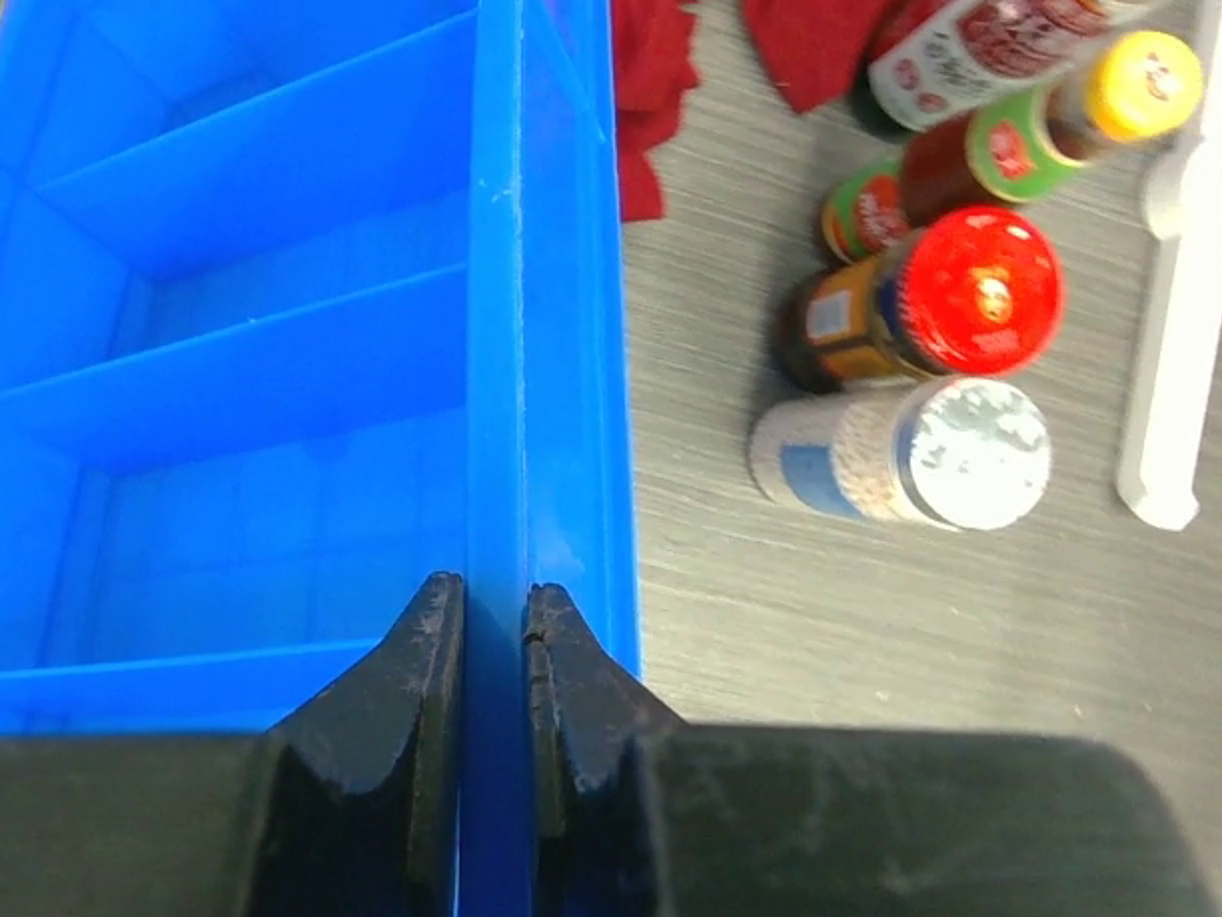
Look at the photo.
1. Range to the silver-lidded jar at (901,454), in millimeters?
326 mm
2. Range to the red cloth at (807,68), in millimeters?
447 mm
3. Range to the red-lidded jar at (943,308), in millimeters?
335 mm
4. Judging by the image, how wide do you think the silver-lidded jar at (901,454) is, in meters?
0.053 m
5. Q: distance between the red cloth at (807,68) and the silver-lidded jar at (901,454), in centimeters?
23.8 cm
